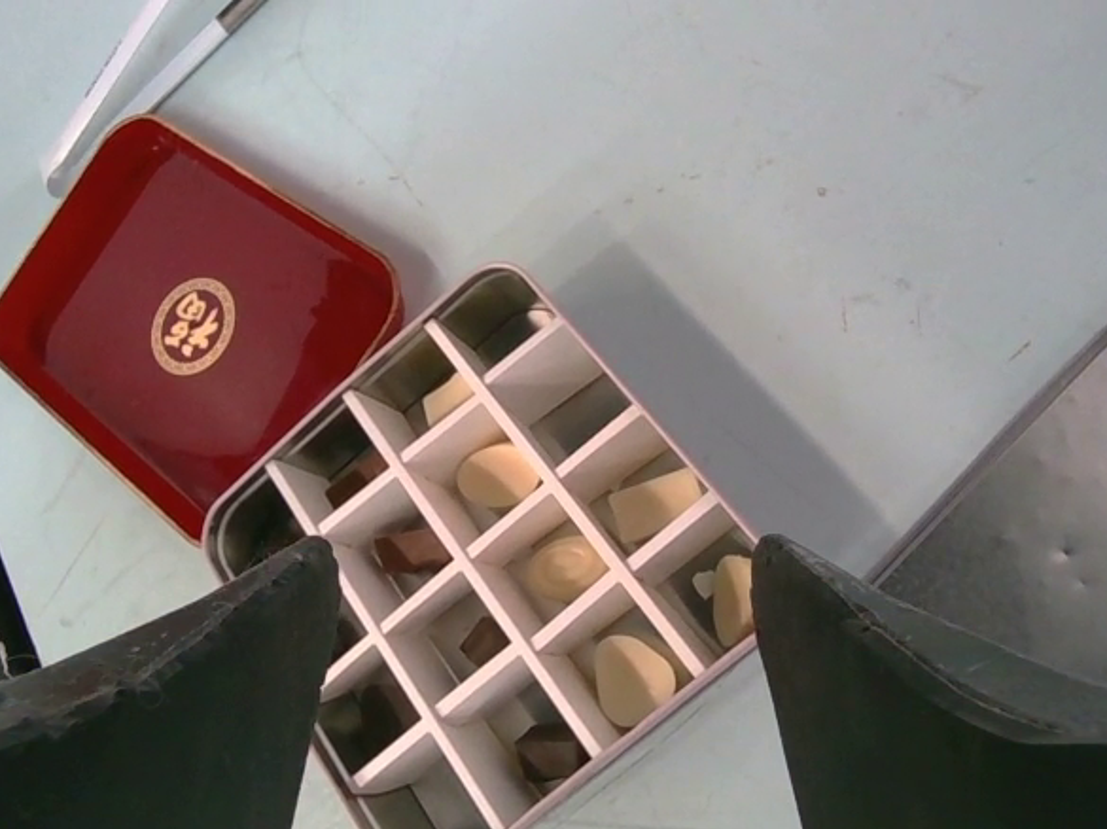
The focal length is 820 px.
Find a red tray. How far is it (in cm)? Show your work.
Location: (193, 307)
Endpoints: (73, 430), (284, 198)
Apparent span = sqrt((284 - 73)**2 + (430 - 198)**2) = 314 px
Physical span ~ 17.5 cm
Depth = focal length * physical span / apparent span = 820 * 17.5 / 314 = 45.7 cm
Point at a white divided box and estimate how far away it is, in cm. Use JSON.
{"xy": [439, 600], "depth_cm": 32.0}
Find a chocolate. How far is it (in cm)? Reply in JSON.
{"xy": [485, 642], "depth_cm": 32.8}
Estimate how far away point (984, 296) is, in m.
0.323
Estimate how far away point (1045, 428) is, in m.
0.306
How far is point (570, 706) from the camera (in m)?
0.287
